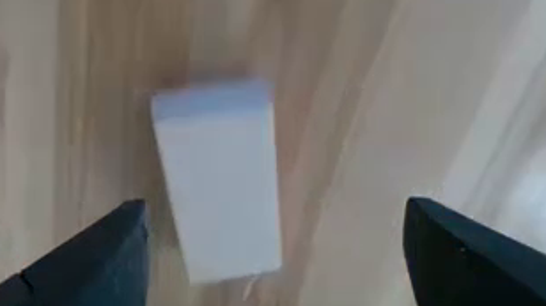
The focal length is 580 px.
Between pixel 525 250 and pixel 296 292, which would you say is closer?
pixel 525 250

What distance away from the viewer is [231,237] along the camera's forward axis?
16.6 cm

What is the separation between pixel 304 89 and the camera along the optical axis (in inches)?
6.34

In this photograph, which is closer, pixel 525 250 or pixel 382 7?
pixel 525 250

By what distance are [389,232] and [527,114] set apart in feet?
0.193

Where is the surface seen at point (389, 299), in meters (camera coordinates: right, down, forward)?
(0.044, 0.056, 0.227)

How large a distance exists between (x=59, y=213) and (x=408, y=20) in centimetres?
11.5

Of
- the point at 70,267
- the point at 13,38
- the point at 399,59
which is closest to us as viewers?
the point at 70,267

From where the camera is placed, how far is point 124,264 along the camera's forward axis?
0.284 ft

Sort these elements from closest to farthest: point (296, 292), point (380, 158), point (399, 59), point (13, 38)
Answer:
point (13, 38) < point (399, 59) < point (380, 158) < point (296, 292)

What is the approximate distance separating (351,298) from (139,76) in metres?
0.123

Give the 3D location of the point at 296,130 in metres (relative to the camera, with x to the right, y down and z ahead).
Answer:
(0.007, -0.007, 0.169)

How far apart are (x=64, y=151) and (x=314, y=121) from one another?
72 millimetres

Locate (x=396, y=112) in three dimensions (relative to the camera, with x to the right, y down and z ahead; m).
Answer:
(0.036, -0.012, 0.172)

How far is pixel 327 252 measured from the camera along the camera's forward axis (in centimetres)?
20.4

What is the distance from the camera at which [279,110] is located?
163 mm

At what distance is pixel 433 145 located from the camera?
0.183m

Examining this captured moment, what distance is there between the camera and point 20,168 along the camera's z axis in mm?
157

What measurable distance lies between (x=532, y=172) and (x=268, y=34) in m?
0.108

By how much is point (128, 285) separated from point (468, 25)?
0.118 metres

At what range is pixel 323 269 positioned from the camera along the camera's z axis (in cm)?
20.9

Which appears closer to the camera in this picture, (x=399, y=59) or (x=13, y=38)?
(x=13, y=38)

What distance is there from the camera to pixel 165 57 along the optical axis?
0.479 feet
